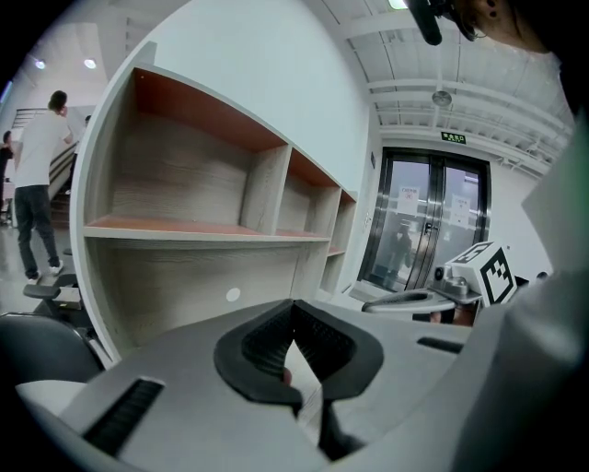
### Can you tell me whether the point at (375,185) or the point at (361,278) is closer to the camera? Tell me briefly.
The point at (375,185).

### Is the point at (306,117) located more distant from the camera compared to the point at (188,297)?
yes

### Of the two, the point at (373,272) and the point at (254,229), which is closest to the camera? Tell me briefly.
I'd say the point at (254,229).

### the camera and the point at (350,128) less than 60 centimeters apart?
no

### Can you measure the point at (350,128) to the point at (375,185)? Report lengths in cm. No need to be exact. Tell me briefly.
That's roughly 143 centimeters.

